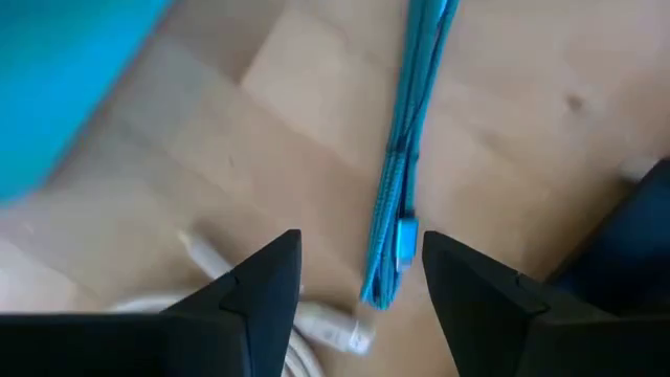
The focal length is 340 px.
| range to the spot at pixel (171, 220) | 171 mm |
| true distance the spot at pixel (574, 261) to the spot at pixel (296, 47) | 157 mm |
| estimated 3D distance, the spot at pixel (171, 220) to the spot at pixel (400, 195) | 115 mm |
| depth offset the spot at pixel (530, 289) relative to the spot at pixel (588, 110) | -84 mm |
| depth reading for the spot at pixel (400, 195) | 159 mm |
